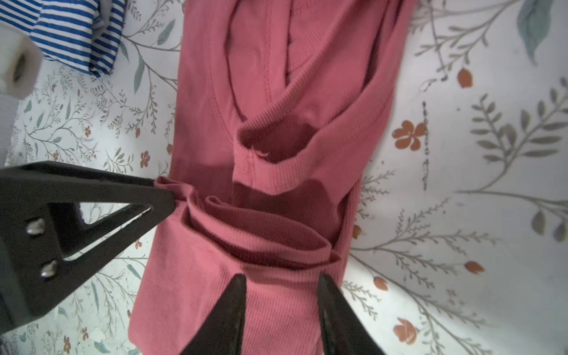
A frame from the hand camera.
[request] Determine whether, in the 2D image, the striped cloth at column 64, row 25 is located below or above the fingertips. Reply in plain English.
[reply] In the 2D image, the striped cloth at column 64, row 25 is above the fingertips.
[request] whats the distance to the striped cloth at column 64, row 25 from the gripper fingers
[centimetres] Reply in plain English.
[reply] The striped cloth sits 35.9 centimetres from the gripper's fingertips.
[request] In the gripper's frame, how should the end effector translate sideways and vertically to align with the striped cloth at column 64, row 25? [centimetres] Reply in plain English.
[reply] The in-plane displacement from the gripper axis to the striped cloth at column 64, row 25 amounts to 25.7 centimetres left and 13.0 centimetres up.
